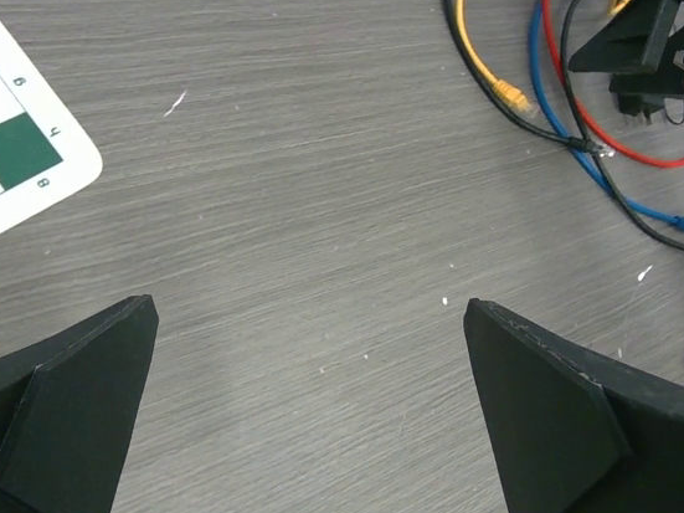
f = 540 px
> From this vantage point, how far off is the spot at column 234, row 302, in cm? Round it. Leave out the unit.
34
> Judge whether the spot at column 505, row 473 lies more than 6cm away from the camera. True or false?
true
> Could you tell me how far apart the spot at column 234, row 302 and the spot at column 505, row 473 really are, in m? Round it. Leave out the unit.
0.24
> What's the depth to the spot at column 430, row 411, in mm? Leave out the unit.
386
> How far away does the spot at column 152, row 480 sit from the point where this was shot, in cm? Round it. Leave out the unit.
30
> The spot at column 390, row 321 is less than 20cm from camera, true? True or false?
false
